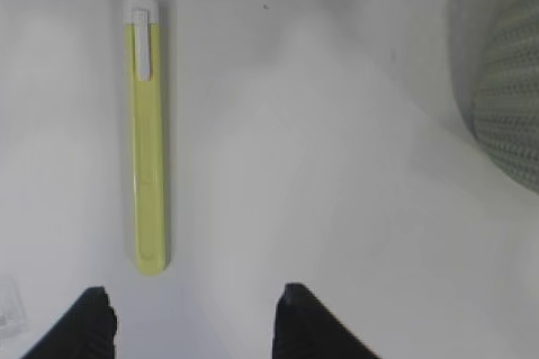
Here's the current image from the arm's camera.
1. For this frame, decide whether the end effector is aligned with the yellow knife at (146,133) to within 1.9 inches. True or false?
True
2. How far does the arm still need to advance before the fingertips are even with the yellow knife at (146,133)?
~13.9 centimeters
